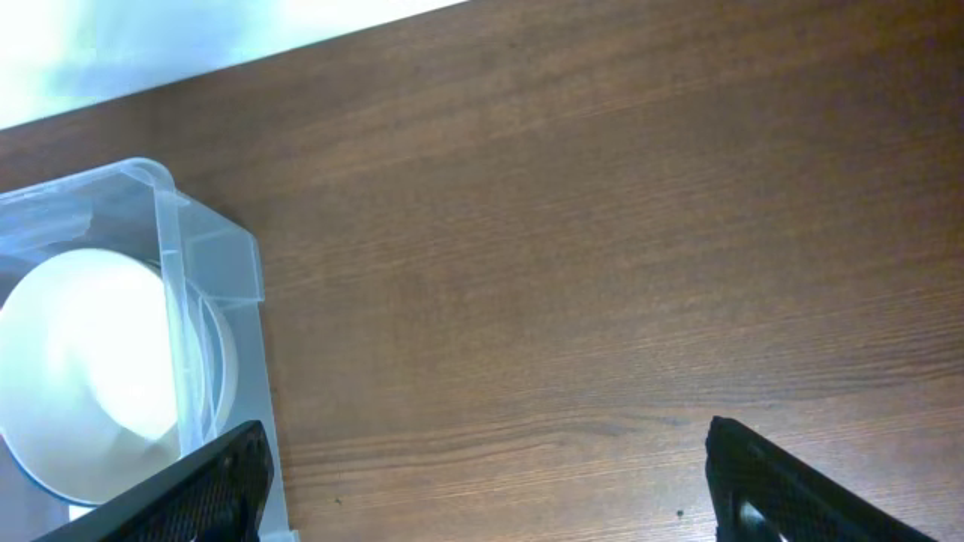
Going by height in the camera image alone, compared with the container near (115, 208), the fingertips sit lower.
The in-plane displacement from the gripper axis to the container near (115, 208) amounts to 29 centimetres to the left and 4 centimetres down.
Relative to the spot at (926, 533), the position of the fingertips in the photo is higher.
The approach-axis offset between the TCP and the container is 29 centimetres.
